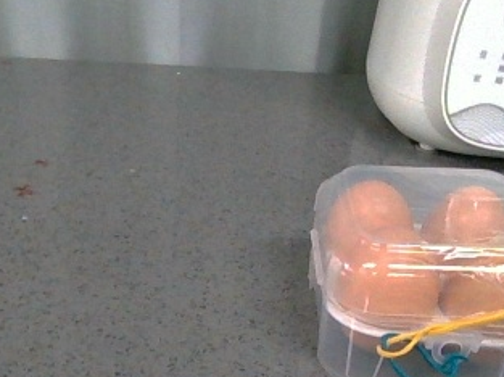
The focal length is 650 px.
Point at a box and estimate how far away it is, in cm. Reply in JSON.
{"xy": [440, 276], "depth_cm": 25.1}
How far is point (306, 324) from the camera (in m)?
0.308
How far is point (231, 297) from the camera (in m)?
0.325
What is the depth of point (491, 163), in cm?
50.6
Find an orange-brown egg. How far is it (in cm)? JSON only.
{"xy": [390, 281], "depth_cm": 24.8}
